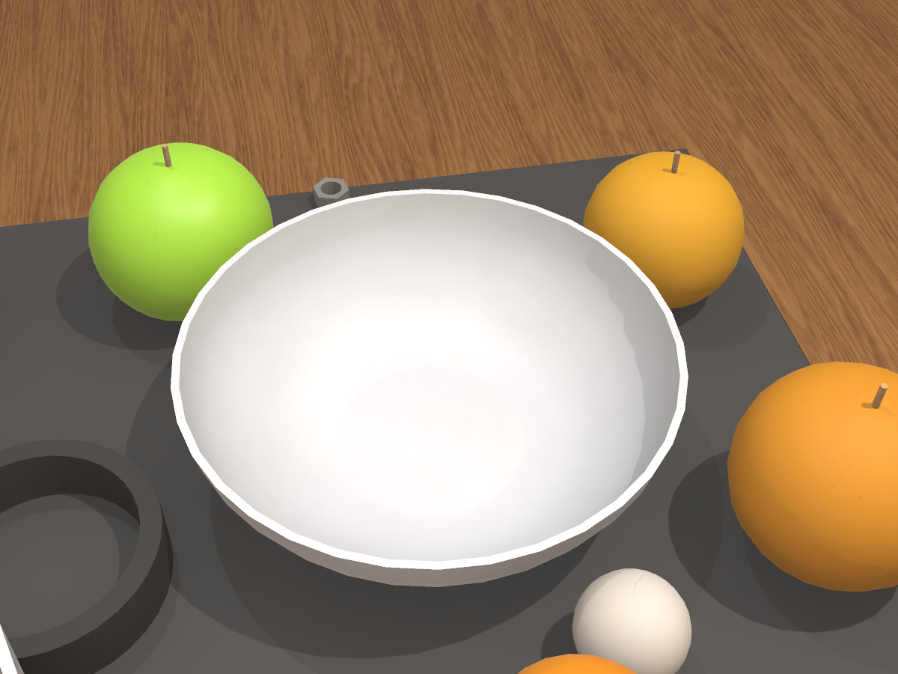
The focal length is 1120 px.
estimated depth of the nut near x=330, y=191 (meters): 0.57
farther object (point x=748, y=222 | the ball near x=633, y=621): point x=748, y=222
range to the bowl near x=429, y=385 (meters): 0.47
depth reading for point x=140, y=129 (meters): 1.80
